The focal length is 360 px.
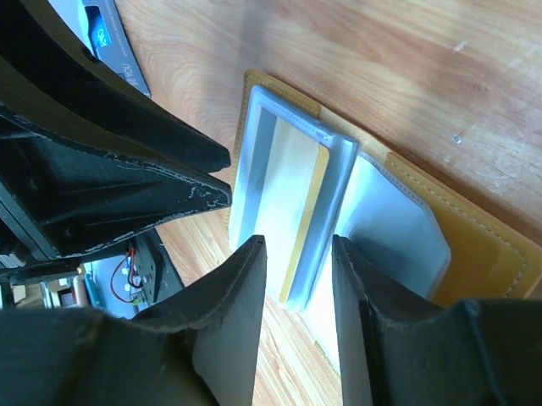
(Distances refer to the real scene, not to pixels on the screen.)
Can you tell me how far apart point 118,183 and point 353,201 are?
0.101 metres

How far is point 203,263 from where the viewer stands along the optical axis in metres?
0.302

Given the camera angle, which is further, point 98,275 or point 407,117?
point 98,275

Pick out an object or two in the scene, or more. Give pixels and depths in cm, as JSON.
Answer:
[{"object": "holder", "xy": [489, 249], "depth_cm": 10.4}, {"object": "yellow-edged card", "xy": [306, 211], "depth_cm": 15.7}]

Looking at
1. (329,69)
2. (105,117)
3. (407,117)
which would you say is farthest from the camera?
(105,117)

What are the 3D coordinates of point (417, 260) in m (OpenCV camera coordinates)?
(0.050, 0.020, 0.121)

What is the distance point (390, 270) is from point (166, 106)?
0.255 m

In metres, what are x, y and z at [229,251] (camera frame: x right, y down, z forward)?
(-0.028, 0.034, 0.258)

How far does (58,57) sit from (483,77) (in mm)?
157

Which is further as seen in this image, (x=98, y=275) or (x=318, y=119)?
(x=98, y=275)

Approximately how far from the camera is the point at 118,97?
0.544 feet

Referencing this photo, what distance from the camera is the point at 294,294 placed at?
177 mm

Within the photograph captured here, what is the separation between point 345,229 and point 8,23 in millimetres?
150

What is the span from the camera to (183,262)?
13.63 inches

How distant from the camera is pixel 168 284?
15.31 inches

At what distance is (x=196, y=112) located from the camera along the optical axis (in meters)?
0.267

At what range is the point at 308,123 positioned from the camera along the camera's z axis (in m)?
0.146

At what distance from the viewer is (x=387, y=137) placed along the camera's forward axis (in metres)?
0.130
